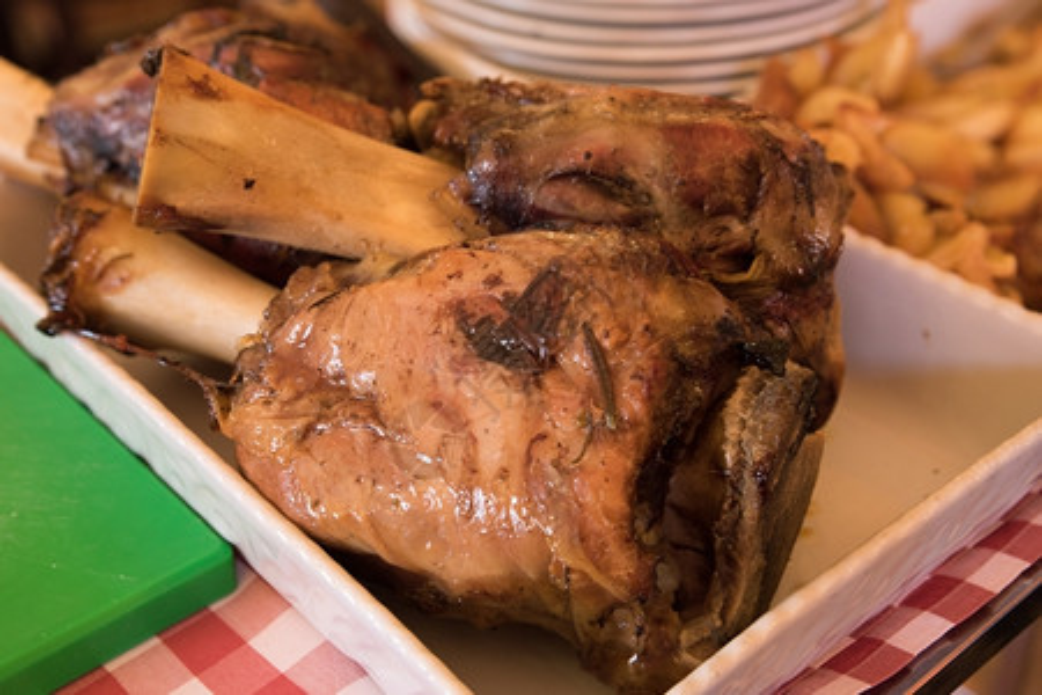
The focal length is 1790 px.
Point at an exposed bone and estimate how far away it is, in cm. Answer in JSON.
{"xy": [285, 174], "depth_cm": 47.6}
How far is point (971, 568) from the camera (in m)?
0.473
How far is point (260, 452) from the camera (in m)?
0.442
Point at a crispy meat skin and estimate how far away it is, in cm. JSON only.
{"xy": [661, 191], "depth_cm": 45.8}
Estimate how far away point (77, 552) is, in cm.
46.2
